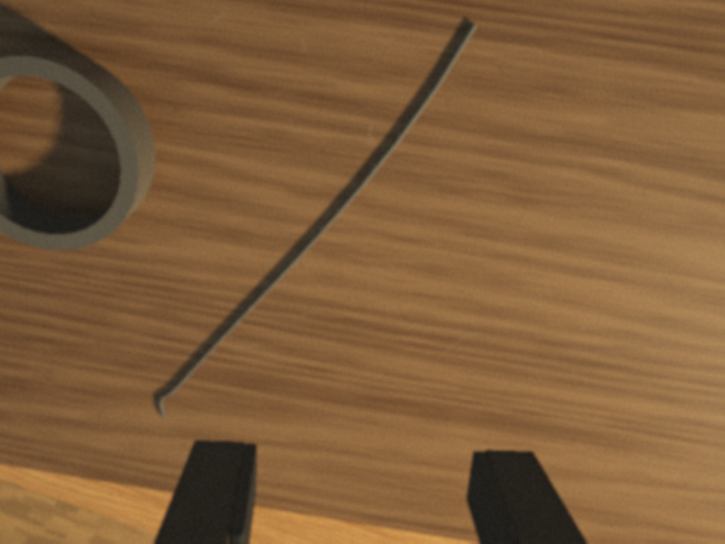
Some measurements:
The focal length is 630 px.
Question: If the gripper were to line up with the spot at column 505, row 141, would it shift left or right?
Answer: right

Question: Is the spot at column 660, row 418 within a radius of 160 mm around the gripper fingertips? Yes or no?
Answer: no

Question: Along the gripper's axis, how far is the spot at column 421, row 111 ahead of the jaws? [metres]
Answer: 0.208 m

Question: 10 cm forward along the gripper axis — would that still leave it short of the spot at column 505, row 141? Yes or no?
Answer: yes

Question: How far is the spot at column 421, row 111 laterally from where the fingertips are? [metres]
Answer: 0.039 m to the right

